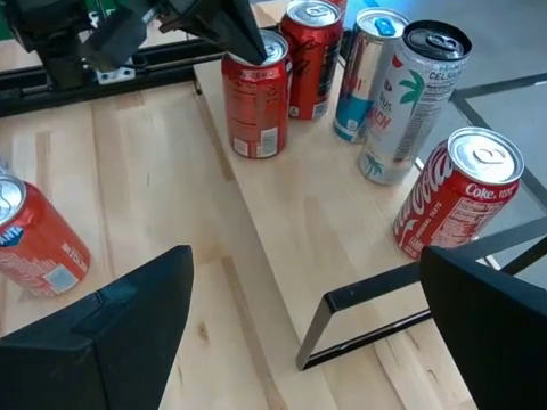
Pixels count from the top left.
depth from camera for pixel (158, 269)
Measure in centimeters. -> 8.8 cm
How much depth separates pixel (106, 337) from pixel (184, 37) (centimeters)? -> 55.6 cm
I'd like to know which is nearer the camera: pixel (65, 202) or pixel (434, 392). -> Pixel (434, 392)
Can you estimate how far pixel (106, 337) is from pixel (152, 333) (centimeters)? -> 1.8 cm
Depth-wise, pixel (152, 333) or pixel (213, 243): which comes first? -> Pixel (152, 333)
